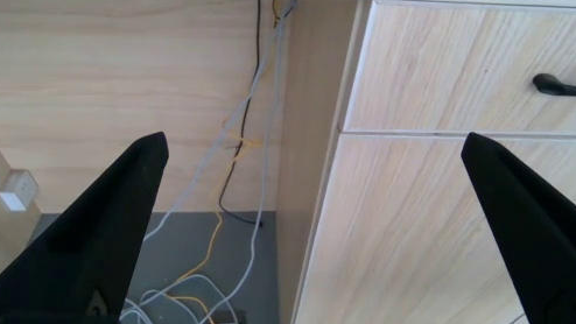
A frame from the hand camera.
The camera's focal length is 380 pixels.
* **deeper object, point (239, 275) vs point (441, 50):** point (239, 275)
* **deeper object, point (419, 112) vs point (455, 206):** point (455, 206)
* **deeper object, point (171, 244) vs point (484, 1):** point (171, 244)
